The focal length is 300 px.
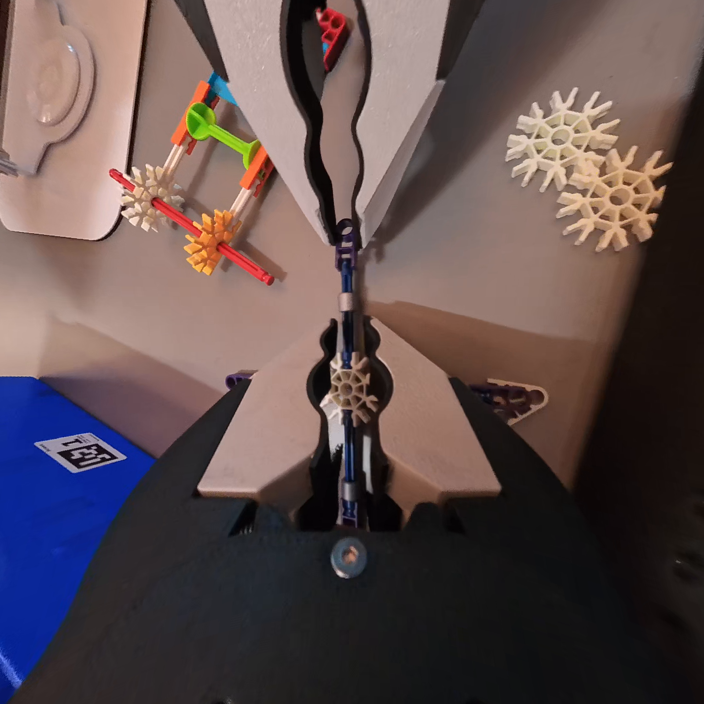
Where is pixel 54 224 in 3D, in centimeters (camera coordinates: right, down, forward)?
(-24.3, -10.4, 24.1)

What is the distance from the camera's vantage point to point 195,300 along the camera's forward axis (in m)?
0.195

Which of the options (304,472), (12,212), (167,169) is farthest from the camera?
(12,212)

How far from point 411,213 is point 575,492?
0.142 meters

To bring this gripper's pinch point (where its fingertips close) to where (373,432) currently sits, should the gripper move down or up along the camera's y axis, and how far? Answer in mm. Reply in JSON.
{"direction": "down", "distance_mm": 36}

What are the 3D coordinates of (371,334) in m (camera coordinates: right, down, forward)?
(0.008, -0.007, 0.120)

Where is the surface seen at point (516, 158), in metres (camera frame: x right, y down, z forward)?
(0.072, -0.085, 0.129)

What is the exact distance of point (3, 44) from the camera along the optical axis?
0.271 meters

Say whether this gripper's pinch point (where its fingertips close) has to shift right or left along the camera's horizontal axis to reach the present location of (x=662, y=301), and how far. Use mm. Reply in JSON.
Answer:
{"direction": "right", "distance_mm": 108}

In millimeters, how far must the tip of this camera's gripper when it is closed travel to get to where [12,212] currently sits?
338

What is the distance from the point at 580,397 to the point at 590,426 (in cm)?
1.2

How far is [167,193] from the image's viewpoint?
7.18 inches

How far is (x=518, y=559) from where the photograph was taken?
0.052 metres

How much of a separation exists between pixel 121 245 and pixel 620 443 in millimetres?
311

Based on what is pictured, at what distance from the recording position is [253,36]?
8.0 centimetres

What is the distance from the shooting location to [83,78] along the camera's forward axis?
22.0cm

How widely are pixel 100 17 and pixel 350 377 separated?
0.328 m

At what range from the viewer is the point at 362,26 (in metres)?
0.076

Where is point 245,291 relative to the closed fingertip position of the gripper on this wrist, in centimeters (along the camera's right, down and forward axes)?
(-6.5, -2.2, 2.9)

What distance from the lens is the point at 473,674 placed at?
0.038m

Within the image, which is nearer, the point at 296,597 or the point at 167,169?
the point at 296,597

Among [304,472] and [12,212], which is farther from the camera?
[12,212]

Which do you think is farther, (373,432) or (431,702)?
(373,432)

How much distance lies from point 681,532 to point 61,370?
38.1cm

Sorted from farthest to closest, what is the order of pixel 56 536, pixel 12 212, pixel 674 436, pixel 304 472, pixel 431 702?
pixel 12 212, pixel 56 536, pixel 674 436, pixel 304 472, pixel 431 702

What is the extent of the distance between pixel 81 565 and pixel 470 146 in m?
0.243

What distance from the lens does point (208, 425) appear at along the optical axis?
7.8 centimetres
